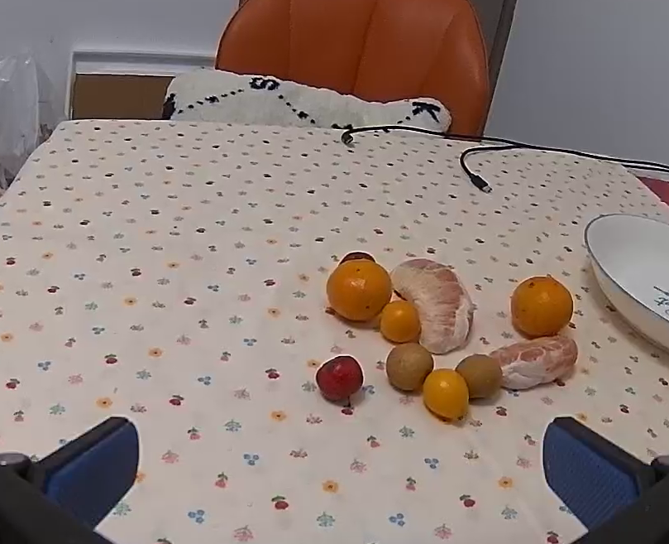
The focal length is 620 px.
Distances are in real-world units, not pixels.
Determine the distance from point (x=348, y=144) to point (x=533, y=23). 141.9 centimeters
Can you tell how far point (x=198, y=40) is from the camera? 171.8 centimeters
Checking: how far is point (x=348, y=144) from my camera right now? 65.3 centimeters
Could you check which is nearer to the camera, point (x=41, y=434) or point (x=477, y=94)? point (x=41, y=434)
